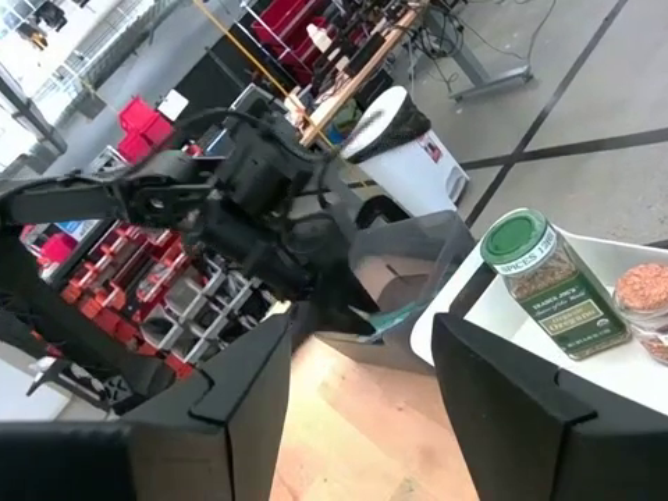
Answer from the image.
**Question:** Tell me which of the surface at (92,106) and the surface at (586,102) sits nearer to the lens.
**Answer:** the surface at (586,102)

**Question:** Can you see whether the surface at (581,85) or the surface at (167,24) is farther from the camera?
**Answer:** the surface at (167,24)

**Question:** Hey, which is nearer the camera, the surface at (102,124) or the surface at (625,42)?
**Answer:** the surface at (625,42)

**Question:** 4 m — is the surface at (501,202) closer than that to the camera?
**Answer:** yes

